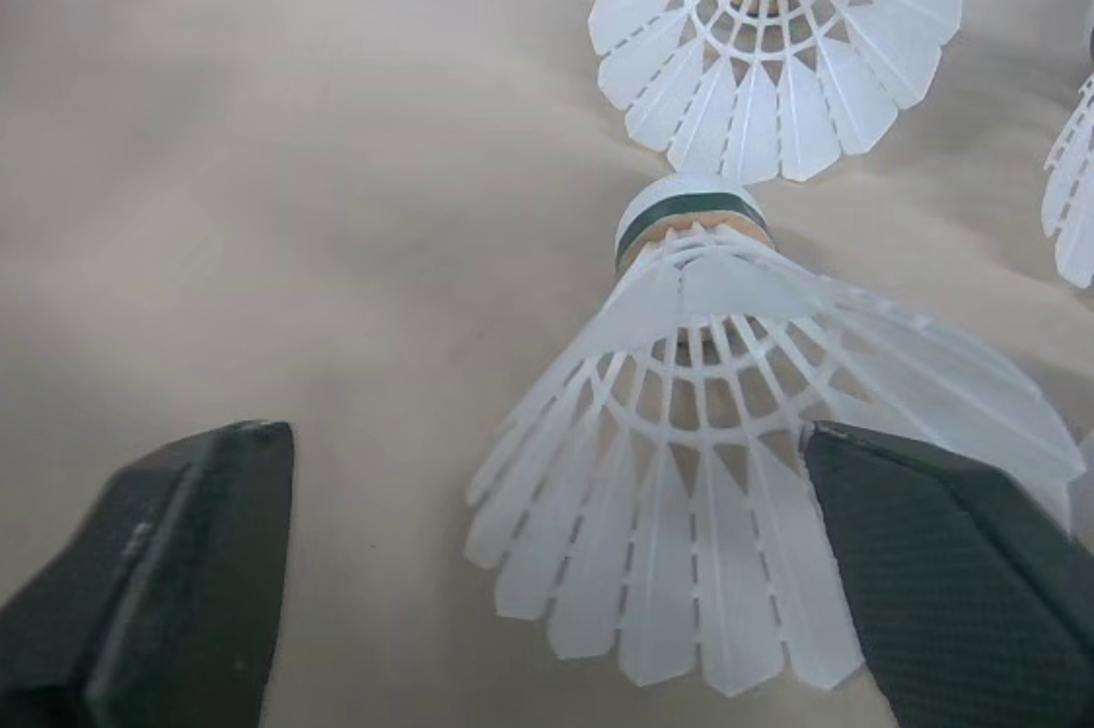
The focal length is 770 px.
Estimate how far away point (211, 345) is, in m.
0.147
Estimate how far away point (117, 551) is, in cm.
6.4
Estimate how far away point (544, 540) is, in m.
0.117
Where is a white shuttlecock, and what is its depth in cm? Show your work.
Position in the image: (767, 37)
Endpoints: (594, 45), (941, 45)
Span in the image = 941 − 594 = 347 px
Real span ≈ 7.3 cm
Distance = focal length × real span ÷ span in the image = 770 × 7.3 ÷ 347 = 16.2 cm
